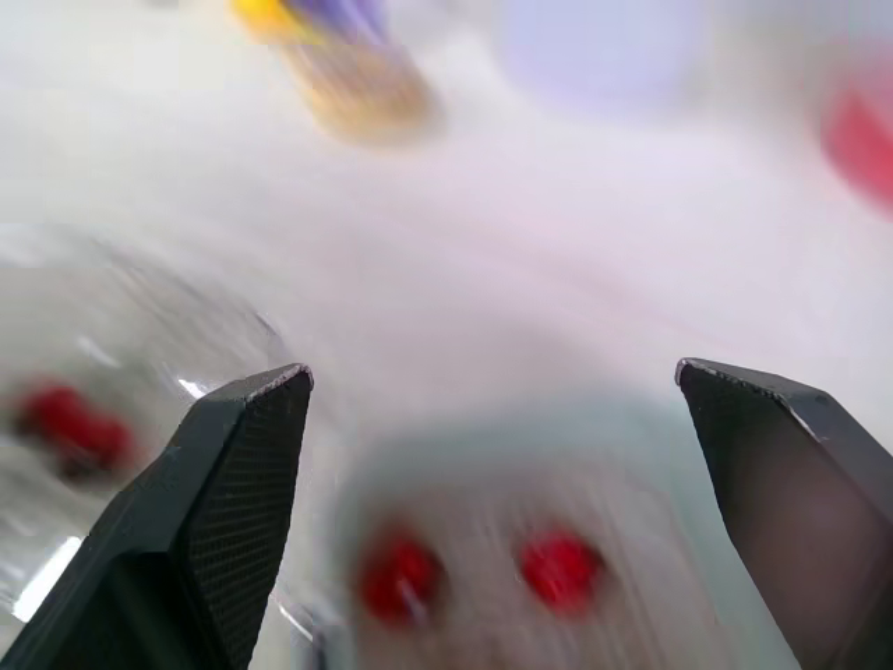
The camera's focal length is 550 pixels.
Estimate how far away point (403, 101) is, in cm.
40.2
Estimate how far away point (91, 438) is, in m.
0.253
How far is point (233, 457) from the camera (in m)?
0.066
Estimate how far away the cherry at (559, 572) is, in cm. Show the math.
Real size ≈ 3.2 cm
Opposite edges: (538, 597), (585, 543)
Apparent size = √((585 − 538)² + (597 − 543)²) = 72 px
Distance from the camera = focal length × real size / apparent size = 550 × 3.2 / 72 = 24.4 cm
